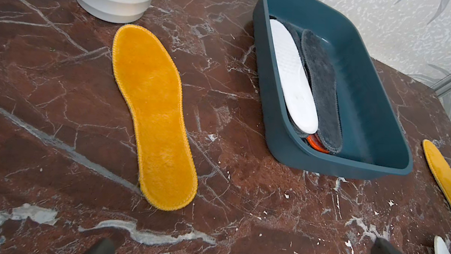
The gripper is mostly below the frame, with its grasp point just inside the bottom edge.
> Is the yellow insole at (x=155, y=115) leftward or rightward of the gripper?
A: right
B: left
B
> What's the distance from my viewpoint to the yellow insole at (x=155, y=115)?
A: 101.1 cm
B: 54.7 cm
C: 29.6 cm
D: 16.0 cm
C
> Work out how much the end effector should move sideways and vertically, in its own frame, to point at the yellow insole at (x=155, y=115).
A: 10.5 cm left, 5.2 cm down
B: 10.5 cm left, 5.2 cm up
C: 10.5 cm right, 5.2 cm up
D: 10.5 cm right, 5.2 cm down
A
